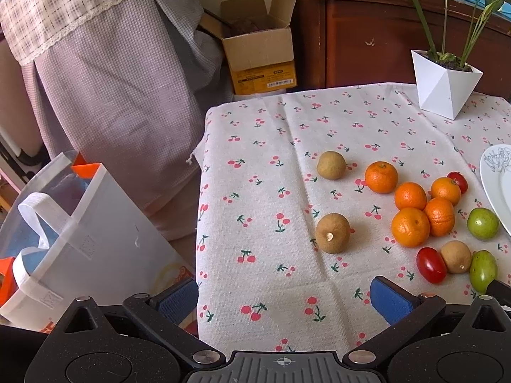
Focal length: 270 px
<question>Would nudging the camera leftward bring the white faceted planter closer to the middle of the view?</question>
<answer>no</answer>
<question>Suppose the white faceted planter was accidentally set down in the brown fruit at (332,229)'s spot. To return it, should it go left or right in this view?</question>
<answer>right</answer>
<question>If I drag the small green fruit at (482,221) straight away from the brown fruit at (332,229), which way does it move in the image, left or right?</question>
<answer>right</answer>
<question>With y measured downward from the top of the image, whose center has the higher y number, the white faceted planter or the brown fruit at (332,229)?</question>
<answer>the brown fruit</answer>
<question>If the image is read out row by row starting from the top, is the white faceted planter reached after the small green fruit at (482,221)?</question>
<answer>no</answer>
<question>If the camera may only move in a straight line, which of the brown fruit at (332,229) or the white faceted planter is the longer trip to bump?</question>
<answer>the white faceted planter</answer>
